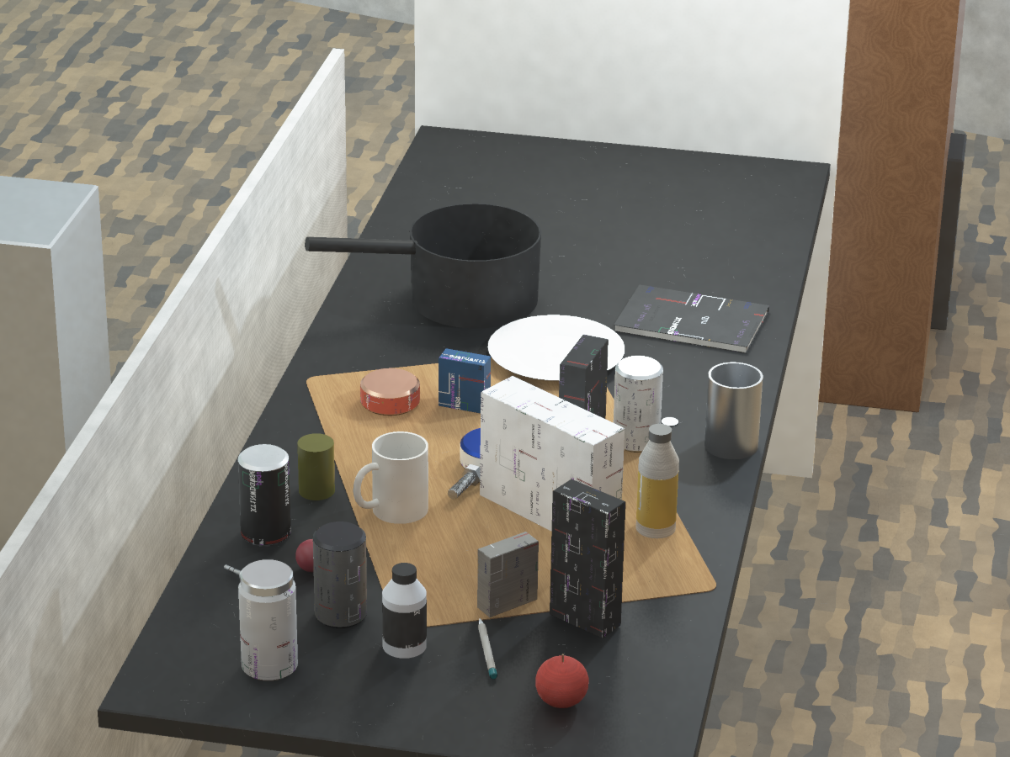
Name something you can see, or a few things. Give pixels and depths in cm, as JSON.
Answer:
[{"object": "box", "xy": [463, 379], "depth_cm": 394.5}, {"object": "jar", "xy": [268, 620], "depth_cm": 333.7}]

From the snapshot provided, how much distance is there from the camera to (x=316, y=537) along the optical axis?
11.311 ft

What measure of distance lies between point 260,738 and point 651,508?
65.2 centimetres

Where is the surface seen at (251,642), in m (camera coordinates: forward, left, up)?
(3.359, 0.307, -0.319)

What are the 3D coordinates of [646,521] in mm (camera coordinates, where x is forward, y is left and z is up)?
(3670, -187, -189)

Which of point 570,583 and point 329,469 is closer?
point 570,583

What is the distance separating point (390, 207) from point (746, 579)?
884 millimetres

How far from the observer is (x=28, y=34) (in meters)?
6.816

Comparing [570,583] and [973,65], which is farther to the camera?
[973,65]

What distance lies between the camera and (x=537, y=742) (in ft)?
10.783

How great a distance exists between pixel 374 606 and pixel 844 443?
1.799 metres

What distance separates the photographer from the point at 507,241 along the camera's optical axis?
4.317 metres

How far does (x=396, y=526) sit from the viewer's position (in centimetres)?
369.6

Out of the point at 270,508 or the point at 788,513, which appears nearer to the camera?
the point at 270,508

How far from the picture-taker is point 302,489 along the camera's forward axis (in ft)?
12.320

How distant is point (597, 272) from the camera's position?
14.295ft

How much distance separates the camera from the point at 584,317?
4.226 m

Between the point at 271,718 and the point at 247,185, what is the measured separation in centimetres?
124.5
